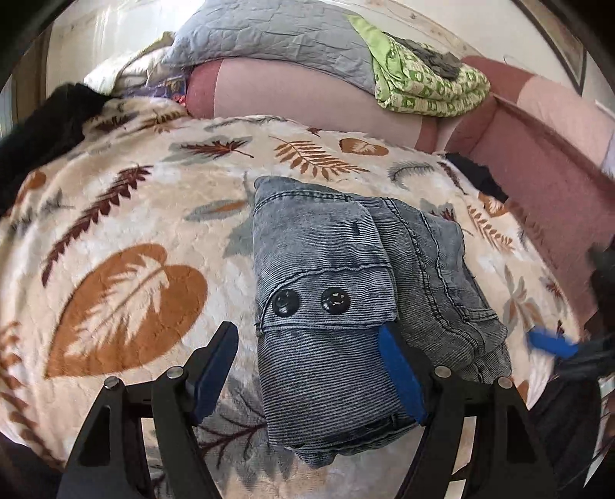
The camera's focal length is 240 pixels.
From the look of it, point <270, 380> is 0.103 metres from the camera.
From the look of it, point <287, 304> is 0.123 metres from the camera.
From the look of it, point <280, 212> is 0.170 metres from the camera.
From the look of it, point <157, 197> is 0.224 metres from the camera.
From the look of it, point <284, 106> is 0.515 metres from the camera.
From the look of it, point <354, 131> is 0.585 metres from the camera.
